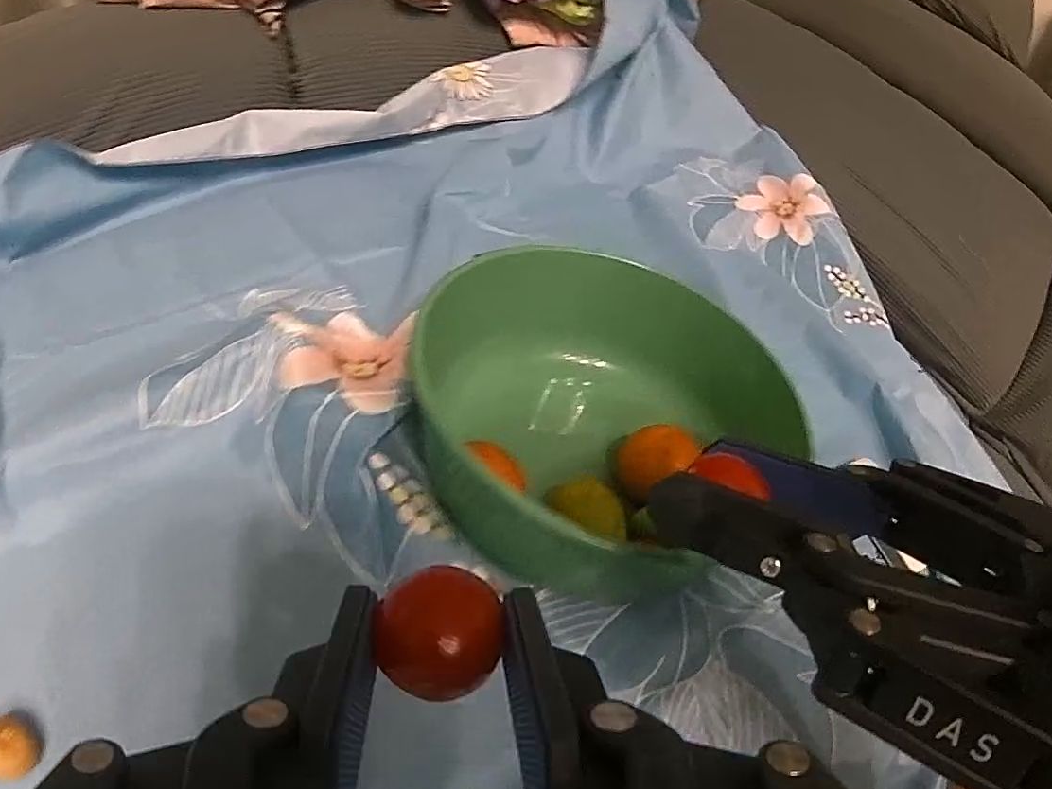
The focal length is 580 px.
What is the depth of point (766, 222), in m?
0.55
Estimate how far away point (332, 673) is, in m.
0.09
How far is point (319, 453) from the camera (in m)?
0.27
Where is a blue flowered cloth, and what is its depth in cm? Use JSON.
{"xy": [74, 415], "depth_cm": 25.5}
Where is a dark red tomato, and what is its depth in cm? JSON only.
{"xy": [436, 633], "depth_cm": 10.4}
